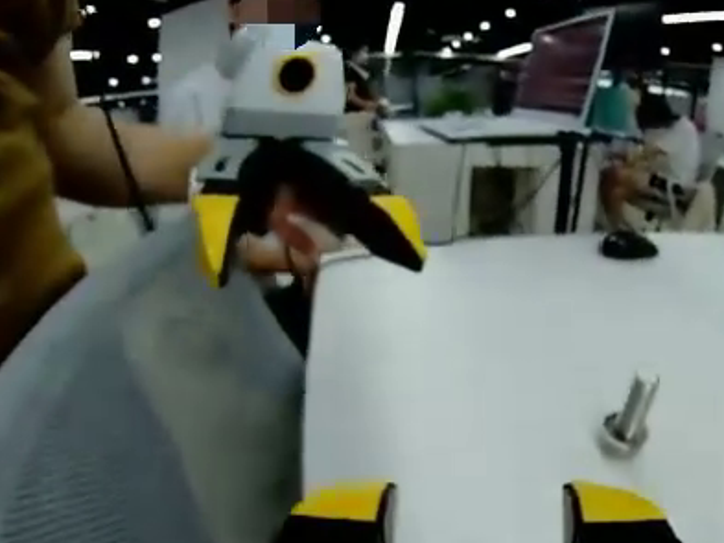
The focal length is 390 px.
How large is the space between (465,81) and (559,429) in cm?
465.0

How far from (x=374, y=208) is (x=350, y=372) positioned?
0.19 meters

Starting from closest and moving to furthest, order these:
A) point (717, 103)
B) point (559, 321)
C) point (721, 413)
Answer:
1. point (721, 413)
2. point (559, 321)
3. point (717, 103)

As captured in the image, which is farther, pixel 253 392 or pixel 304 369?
pixel 304 369

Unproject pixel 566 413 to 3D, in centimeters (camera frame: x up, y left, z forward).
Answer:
(-10.7, -15.1, 25.1)

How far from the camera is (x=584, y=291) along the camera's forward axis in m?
0.42

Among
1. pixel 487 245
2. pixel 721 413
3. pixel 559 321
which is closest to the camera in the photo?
pixel 721 413

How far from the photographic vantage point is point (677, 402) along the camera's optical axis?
23.0 centimetres

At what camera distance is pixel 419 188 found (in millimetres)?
2056

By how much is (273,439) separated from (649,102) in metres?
2.42

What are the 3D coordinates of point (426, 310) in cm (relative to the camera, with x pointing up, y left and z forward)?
(-4.2, -7.0, 41.8)

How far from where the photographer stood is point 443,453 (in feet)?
0.79

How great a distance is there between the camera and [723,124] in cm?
253.6

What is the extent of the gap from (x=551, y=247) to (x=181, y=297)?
0.52 meters

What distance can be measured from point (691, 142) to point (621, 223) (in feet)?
2.26

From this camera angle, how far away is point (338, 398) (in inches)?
12.06

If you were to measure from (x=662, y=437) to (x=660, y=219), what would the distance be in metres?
2.13

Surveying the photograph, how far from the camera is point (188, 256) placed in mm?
278

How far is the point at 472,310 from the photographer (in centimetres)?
40.7

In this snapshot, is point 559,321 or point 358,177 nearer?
point 358,177

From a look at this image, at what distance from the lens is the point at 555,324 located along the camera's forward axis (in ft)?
1.19

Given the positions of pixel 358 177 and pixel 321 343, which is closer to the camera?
pixel 358 177

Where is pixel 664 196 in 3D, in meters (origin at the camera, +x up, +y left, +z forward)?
(0.473, -1.601, 1.644)
